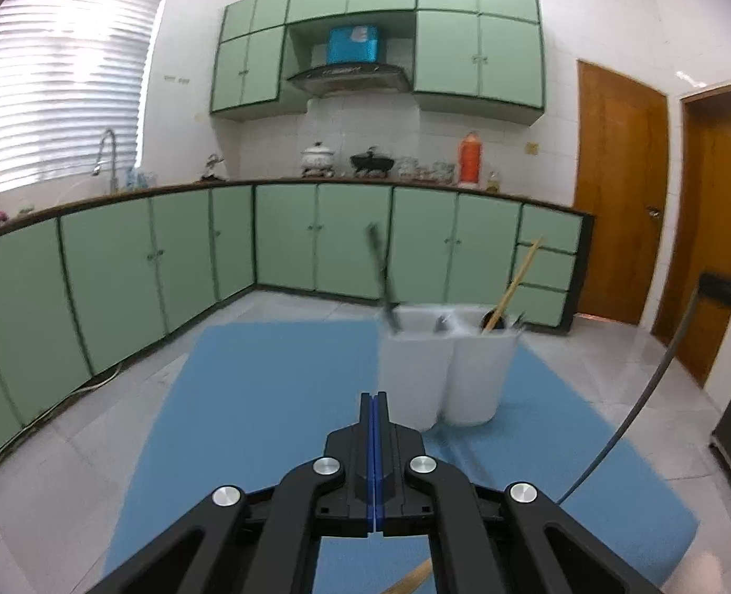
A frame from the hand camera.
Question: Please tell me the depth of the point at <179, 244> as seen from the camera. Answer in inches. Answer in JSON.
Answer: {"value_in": 56}

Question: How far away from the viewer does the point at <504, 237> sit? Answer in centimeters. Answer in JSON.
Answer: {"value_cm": 165}

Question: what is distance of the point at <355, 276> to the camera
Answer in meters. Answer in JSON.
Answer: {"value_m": 1.99}

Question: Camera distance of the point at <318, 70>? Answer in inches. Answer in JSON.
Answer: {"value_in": 66}

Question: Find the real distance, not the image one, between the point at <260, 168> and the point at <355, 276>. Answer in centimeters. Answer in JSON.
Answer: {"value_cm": 136}

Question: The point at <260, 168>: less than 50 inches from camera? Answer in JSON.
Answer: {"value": false}

